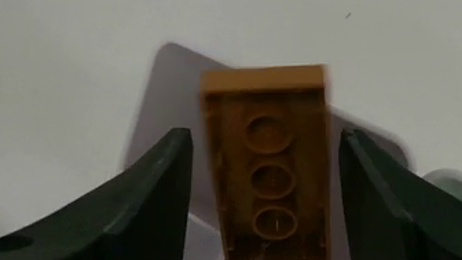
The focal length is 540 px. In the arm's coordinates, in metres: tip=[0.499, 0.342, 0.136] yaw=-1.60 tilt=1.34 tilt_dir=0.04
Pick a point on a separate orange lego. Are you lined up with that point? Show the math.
Separate orange lego: pixel (267, 116)
Where the gripper would land if lowered vertically: (265, 145)
Error right in the picture ≈ 0.007 m
Error up in the picture ≈ 0.000 m
Picture right, in the arm's axes = (cos(yaw), sin(yaw)) = (cos(-1.60), sin(-1.60)) = (-0.029, -1.000)
Picture up, in the arm's axes = (-sin(yaw), cos(yaw)) = (1.000, -0.029)
Move = error right × picture right + error up × picture up = 0.007 × (-0.029, -1.000) + 0.000 × (1.000, -0.029) = (0.000, -0.007) m
Goal = tip + move = (0.499, 0.342) + (0.000, -0.007) = (0.499, 0.335) m
Distance to move = √(0.000² + (-0.007)²) = 0.007 m
Lined up (within 0.02 m)? 0.007 < 0.02, so yes
